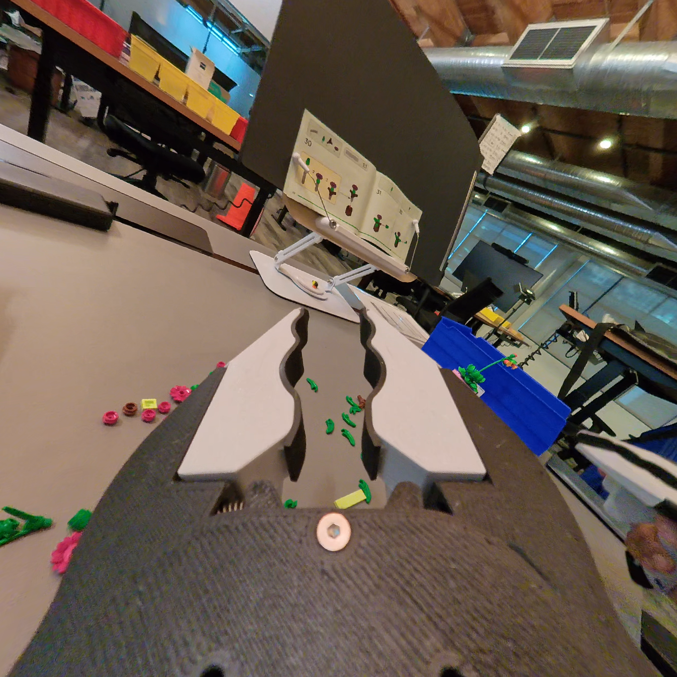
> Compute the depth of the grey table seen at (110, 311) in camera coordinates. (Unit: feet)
about 0.8 ft
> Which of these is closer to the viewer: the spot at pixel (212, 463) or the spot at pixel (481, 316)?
the spot at pixel (212, 463)
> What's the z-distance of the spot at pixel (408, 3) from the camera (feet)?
about 13.0 ft
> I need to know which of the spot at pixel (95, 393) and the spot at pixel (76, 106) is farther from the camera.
the spot at pixel (76, 106)
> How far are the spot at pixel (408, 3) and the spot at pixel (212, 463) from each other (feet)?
about 20.2 ft
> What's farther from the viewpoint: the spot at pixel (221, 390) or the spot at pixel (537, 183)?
the spot at pixel (537, 183)
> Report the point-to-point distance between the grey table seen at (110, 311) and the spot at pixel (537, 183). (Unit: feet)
about 21.1 ft
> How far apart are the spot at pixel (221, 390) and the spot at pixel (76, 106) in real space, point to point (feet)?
about 14.8 ft
